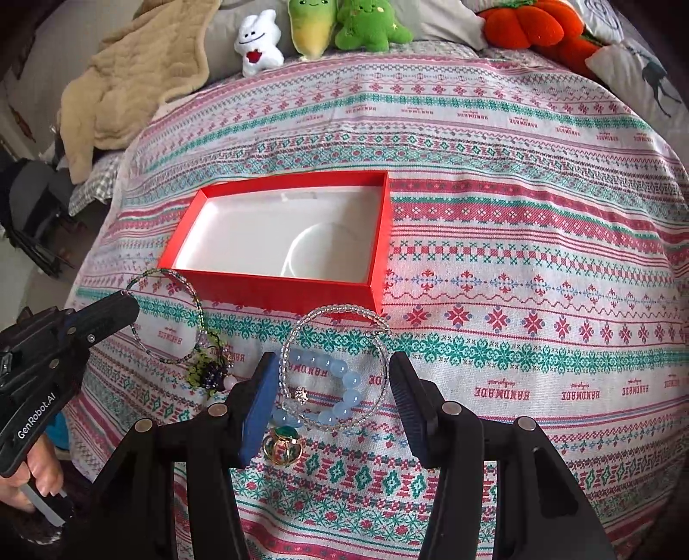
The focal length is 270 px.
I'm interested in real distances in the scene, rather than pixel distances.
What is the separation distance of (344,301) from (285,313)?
0.062 m

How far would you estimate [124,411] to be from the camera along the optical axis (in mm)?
189

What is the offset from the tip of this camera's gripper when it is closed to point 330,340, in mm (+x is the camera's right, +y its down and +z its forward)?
(-6, -2, 52)

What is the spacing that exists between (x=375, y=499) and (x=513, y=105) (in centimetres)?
43.3

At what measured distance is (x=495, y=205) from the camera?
0.192 meters

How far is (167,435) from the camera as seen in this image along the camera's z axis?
63 mm

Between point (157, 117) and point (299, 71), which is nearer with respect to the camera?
point (299, 71)

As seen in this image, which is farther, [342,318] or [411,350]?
[342,318]

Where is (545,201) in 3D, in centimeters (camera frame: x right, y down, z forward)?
(18.9, -8.1, 17.4)

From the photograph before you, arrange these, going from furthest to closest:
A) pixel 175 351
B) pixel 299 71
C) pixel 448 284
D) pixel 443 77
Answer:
pixel 299 71 > pixel 443 77 > pixel 175 351 > pixel 448 284

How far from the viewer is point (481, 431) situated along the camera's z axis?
59 millimetres

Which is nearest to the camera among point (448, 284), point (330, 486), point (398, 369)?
point (398, 369)

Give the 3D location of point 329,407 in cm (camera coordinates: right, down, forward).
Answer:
(-0.5, 7.9, 16.8)

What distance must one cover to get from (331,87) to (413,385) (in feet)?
1.315

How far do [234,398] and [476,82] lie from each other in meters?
0.428

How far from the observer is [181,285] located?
9.11 inches

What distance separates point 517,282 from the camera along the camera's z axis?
0.537 ft

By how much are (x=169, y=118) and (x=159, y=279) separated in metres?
0.469

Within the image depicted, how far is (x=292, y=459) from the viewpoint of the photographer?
154 millimetres

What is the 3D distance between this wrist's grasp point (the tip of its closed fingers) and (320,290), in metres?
0.045

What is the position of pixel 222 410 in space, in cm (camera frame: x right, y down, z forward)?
(-3.7, 3.9, 7.4)

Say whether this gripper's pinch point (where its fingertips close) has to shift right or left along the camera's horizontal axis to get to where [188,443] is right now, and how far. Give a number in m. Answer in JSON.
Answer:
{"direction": "left", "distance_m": 0.043}

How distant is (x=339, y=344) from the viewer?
0.587 ft

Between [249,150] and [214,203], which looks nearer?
[214,203]

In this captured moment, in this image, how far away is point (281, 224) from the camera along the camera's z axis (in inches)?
7.88

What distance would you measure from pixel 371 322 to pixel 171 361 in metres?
0.185

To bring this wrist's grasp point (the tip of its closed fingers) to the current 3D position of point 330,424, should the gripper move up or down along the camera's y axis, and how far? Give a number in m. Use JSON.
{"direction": "down", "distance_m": 0.053}
